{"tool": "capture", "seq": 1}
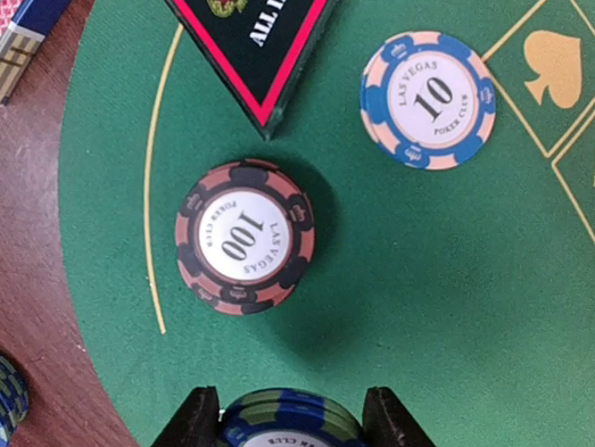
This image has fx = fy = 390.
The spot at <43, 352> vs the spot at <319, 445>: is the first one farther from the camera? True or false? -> True
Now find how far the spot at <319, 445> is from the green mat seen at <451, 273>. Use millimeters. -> 73mm
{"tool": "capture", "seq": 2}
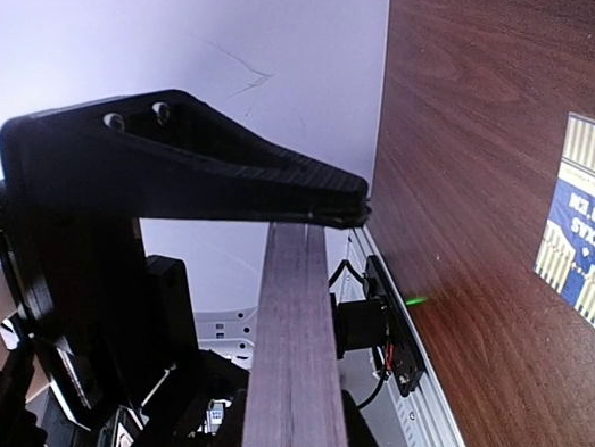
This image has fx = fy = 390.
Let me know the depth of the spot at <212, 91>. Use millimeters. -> 497mm
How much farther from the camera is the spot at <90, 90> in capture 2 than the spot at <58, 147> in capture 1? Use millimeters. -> 352mm
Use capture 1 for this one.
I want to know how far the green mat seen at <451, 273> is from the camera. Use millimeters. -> 124mm
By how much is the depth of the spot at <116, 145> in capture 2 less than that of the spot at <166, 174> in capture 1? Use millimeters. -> 47mm
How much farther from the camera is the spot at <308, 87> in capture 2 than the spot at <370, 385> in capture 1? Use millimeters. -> 368mm
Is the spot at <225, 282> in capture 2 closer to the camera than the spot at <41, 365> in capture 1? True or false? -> False
